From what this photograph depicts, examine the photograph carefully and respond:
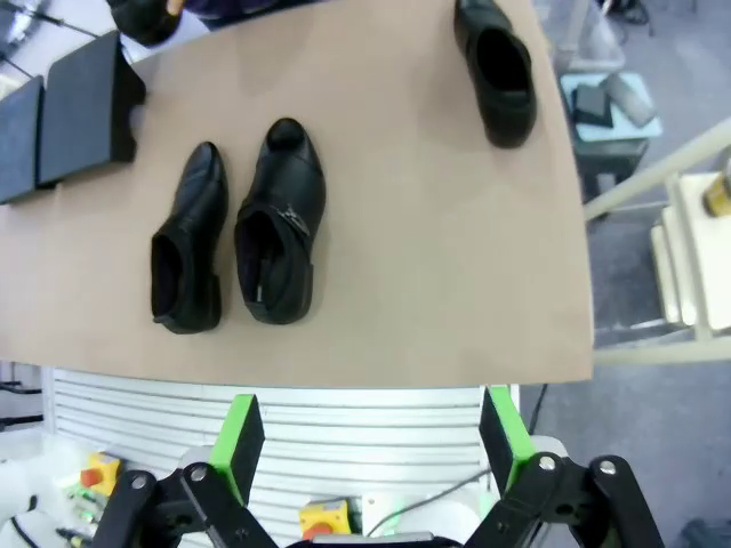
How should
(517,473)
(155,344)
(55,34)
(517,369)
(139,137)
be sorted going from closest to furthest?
(517,473) < (517,369) < (155,344) < (139,137) < (55,34)

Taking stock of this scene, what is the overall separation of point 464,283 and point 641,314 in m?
1.11

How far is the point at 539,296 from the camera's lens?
0.46 metres

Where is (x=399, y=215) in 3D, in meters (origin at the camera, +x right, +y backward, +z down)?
(0.039, -0.508, -0.083)

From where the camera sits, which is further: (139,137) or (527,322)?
(139,137)

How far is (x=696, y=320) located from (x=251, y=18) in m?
1.02

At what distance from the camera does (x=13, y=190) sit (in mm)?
608

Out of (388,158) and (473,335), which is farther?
(388,158)

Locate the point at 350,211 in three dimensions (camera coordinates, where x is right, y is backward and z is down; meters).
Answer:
(-0.022, -0.521, -0.090)

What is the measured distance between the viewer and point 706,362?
3.711 feet

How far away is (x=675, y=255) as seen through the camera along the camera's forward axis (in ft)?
2.76

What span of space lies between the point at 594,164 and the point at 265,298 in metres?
0.96

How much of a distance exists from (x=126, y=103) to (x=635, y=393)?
5.308 feet

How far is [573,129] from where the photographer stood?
35.95 inches

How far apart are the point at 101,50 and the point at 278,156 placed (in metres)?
0.43

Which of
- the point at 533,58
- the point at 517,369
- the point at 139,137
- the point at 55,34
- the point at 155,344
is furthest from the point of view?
the point at 55,34

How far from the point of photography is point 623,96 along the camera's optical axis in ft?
2.83

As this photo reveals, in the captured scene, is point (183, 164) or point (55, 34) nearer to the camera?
point (183, 164)

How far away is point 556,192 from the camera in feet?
1.55

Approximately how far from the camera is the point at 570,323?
0.45m

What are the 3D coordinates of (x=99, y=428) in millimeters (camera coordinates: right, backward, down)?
(-580, -730, 317)

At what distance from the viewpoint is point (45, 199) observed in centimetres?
66.2

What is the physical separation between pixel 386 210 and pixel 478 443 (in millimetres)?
370
